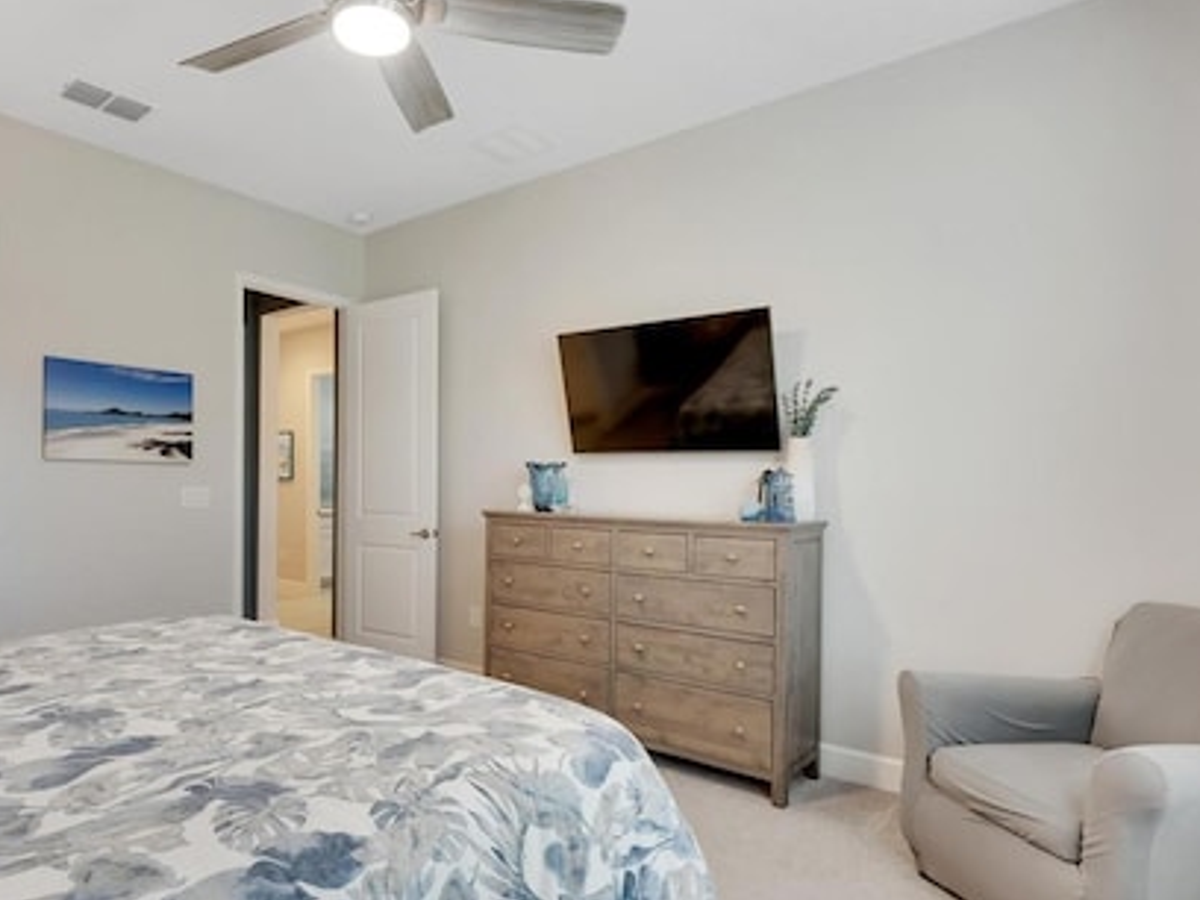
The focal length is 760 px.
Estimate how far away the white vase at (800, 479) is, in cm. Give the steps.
Endpoints: (798, 436), (802, 522)
Actual size ≈ 35.0 cm
Apparent size = √((802 − 798)² + (522 − 436)²) = 86 px
Depth = focal length × actual size ÷ apparent size = 760 × 35.0 ÷ 86 = 309.3 cm
